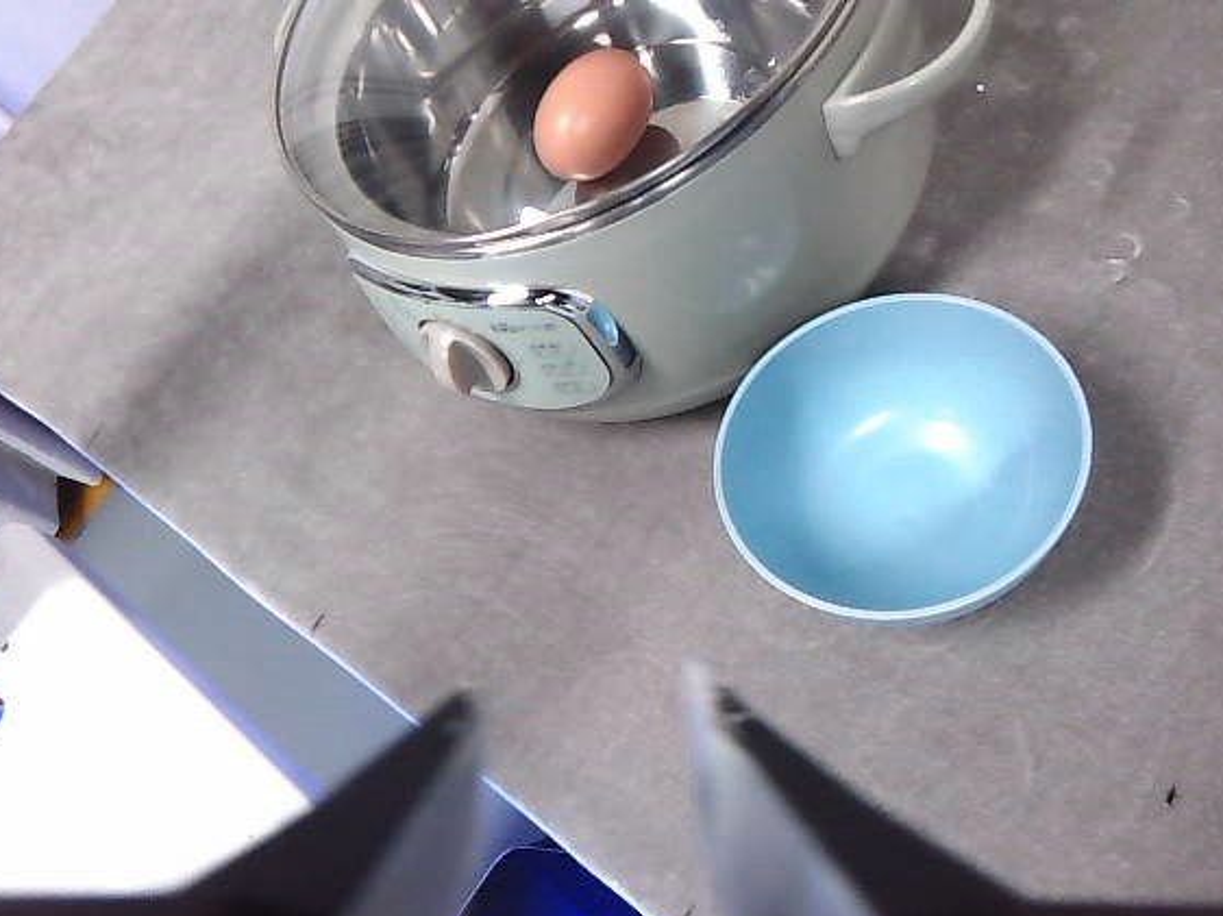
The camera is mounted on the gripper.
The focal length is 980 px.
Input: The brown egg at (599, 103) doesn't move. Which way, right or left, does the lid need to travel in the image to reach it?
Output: right
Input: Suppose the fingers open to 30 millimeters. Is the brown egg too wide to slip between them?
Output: yes
